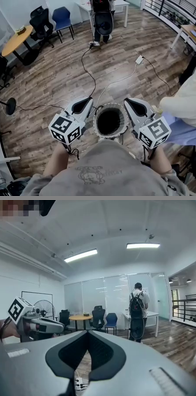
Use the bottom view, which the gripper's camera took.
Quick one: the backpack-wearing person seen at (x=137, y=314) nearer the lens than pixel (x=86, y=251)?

yes

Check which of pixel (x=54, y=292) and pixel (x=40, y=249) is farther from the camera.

pixel (x=54, y=292)

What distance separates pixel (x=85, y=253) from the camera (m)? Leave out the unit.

1.87

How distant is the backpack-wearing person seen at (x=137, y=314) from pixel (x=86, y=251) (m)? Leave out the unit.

2.23

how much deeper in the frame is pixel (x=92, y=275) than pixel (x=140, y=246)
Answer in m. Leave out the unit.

1.40

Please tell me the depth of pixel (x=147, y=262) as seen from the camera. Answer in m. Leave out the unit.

2.59

